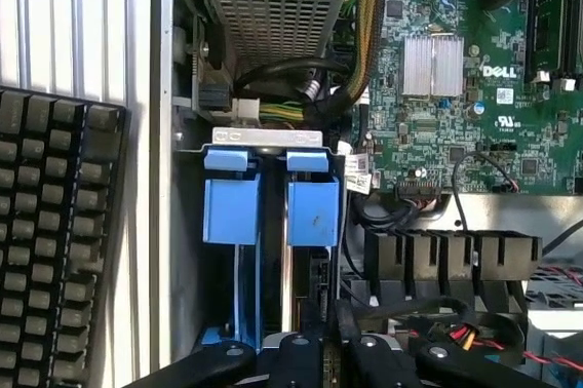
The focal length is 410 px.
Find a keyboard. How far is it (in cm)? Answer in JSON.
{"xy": [45, 157], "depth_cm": 28.6}
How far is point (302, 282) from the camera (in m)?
0.17
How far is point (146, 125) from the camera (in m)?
0.32
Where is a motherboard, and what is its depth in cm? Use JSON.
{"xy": [456, 90], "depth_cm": 29.4}
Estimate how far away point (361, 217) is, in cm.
30.0
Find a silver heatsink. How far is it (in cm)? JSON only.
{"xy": [433, 59], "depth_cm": 29.4}
